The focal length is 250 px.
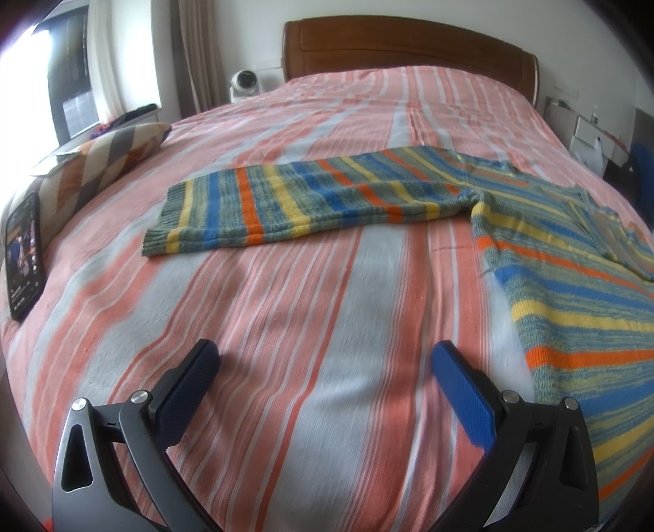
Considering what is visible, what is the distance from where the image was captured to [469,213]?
16.8 cm

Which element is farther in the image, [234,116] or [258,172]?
[234,116]

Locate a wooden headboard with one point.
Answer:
(408, 44)

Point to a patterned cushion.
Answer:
(106,163)

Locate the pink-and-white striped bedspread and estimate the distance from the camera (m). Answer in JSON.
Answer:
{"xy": [327, 327], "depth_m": 0.110}

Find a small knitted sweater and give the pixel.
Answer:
(563,262)

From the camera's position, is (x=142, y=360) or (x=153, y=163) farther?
(x=153, y=163)

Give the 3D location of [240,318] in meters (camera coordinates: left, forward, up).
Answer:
(0.039, 0.114, -0.018)

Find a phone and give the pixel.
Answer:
(24, 254)

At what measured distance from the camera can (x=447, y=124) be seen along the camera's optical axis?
1.496 feet

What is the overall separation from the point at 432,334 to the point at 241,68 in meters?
2.504

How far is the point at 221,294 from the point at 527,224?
0.701 feet

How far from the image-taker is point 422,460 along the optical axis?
0.069 m

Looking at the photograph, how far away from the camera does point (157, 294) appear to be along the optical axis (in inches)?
4.81

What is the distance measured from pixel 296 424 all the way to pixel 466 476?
67mm

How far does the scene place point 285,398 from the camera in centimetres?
8.9

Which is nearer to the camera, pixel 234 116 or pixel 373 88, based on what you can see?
pixel 234 116

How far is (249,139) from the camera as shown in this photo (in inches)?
12.56

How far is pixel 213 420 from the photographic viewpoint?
0.265 ft

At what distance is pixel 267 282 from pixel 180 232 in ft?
0.251

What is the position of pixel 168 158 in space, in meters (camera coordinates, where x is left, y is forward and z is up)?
(0.235, 0.302, 0.181)

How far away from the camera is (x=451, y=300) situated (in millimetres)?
117
